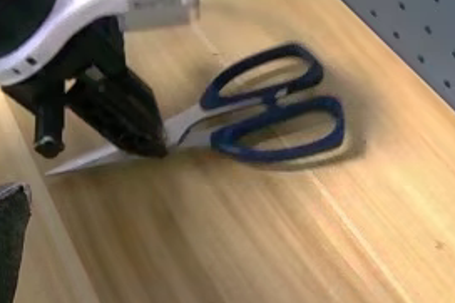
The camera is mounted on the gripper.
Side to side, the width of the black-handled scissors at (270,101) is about 8.8 centimetres.
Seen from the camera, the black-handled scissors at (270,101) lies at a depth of 41.1 centimetres.
